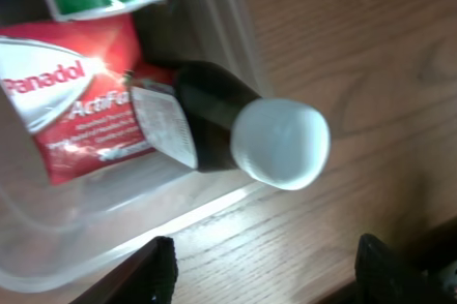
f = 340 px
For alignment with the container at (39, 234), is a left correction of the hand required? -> yes
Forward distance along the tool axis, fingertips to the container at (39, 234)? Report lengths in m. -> about 0.103 meters
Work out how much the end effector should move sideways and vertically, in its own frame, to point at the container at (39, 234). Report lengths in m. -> 0.148 meters to the left; 0.090 meters down
